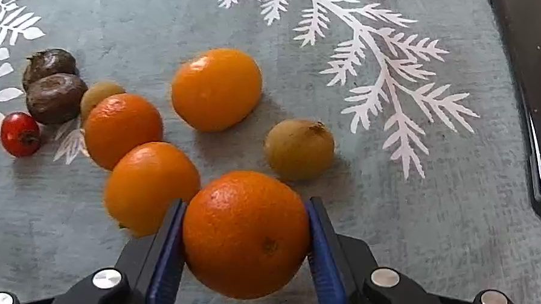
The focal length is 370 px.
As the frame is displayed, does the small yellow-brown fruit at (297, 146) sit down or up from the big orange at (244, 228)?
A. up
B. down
A
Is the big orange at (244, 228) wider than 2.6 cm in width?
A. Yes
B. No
A
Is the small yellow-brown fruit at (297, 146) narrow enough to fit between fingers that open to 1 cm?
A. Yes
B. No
B
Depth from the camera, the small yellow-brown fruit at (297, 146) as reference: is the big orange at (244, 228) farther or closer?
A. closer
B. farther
A
